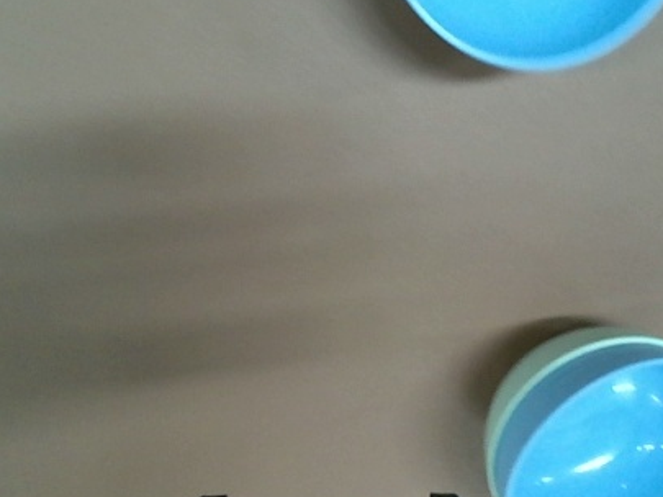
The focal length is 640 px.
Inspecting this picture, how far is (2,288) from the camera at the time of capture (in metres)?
0.328

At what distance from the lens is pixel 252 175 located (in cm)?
32.2

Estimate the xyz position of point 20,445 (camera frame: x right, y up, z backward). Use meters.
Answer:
(-0.172, -0.109, -0.354)

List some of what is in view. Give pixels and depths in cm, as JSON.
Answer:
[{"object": "green bowl", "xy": [523, 389], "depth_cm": 31.4}]

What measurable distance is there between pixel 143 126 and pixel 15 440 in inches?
7.43

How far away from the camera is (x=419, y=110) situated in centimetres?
32.0

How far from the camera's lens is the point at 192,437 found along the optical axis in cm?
36.1

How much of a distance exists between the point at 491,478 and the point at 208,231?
0.196m

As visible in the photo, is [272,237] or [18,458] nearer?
[272,237]

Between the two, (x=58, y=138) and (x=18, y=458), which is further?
(x=18, y=458)

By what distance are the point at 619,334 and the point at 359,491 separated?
7.11 inches

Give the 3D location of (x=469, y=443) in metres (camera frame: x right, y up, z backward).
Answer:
(0.085, -0.120, -0.379)

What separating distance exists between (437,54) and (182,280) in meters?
0.172

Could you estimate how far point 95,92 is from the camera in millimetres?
306

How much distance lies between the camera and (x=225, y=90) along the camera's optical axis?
310 mm

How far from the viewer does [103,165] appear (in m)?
0.315

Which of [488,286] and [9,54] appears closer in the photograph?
[9,54]

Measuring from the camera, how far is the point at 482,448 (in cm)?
38.1
